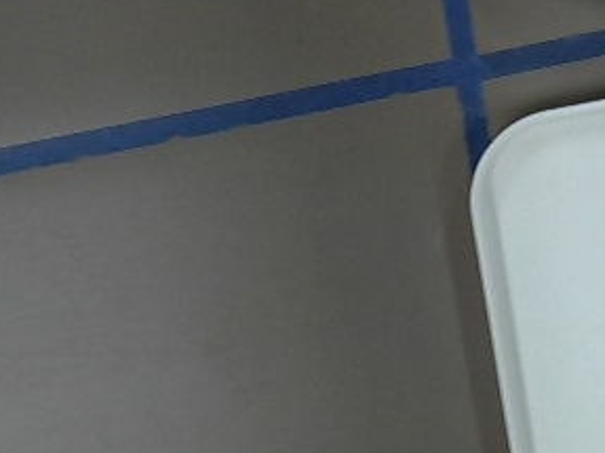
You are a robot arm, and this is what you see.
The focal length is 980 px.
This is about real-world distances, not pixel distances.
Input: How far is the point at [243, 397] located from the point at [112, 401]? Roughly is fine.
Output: 2 inches.
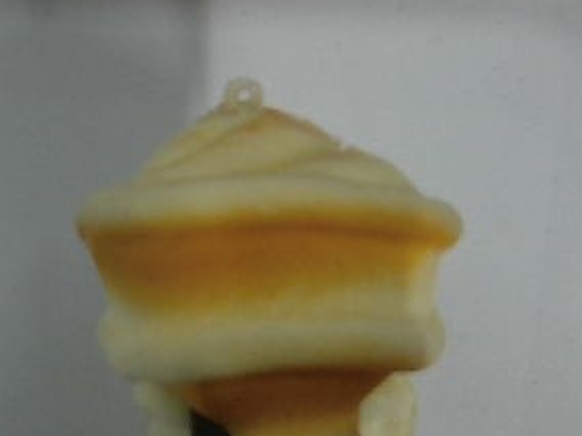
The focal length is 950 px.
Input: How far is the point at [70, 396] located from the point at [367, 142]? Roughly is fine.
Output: 4 inches.
